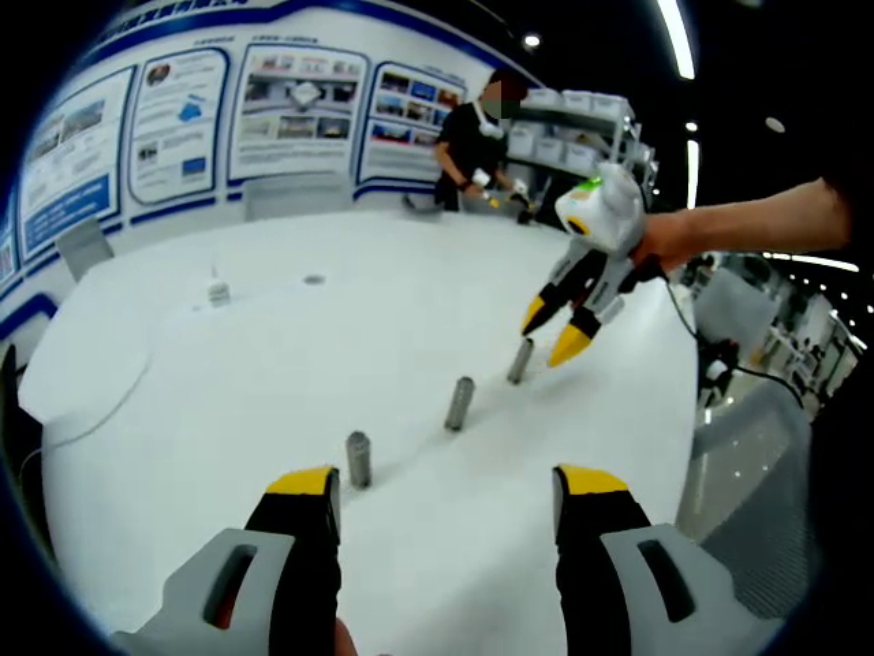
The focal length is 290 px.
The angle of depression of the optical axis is 31 degrees.
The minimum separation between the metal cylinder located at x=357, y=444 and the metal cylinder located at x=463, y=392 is 3.4 in.
